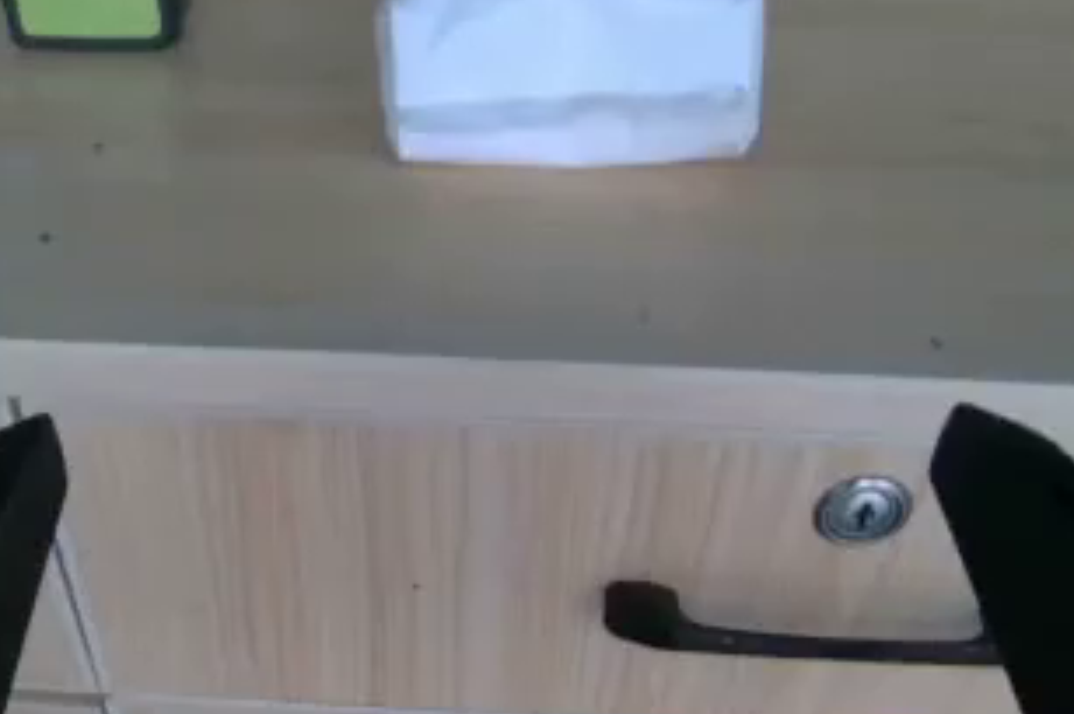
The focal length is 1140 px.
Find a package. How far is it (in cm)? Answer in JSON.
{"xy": [571, 12], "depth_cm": 32.2}
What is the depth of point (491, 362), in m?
0.290
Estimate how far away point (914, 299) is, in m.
0.304
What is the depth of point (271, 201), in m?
0.339
